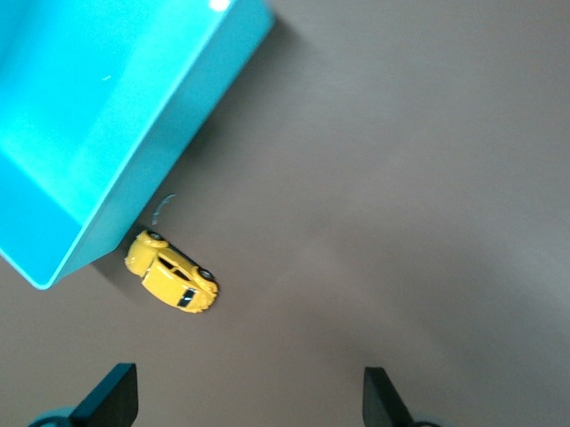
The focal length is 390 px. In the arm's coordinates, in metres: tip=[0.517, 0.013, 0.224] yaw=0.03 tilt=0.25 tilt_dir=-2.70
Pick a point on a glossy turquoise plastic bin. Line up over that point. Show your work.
Glossy turquoise plastic bin: pixel (74, 128)
Where the gripper would land: (317, 262)
Offset right in the image ≈ -0.263 m
Offset up in the image ≈ 0.140 m
Image right, in the arm's axes = (cos(yaw), sin(yaw)) = (cos(0.03), sin(0.03)) = (1.000, 0.030)
Image up, in the arm's axes = (-sin(yaw), cos(yaw)) = (-0.030, 1.000)
Move = offset right × image right + offset up × image up = -0.263 × (1.000, 0.030) + 0.140 × (-0.030, 1.000) = (-0.267, 0.132) m
New position = tip + move = (0.517, 0.013) + (-0.267, 0.132) = (0.250, 0.145) m
Length of the move = √((-0.267)² + 0.132²) = 0.298 m
Lined up before the move (within 0.02 m)? 0.298 ≥ 0.02, so no
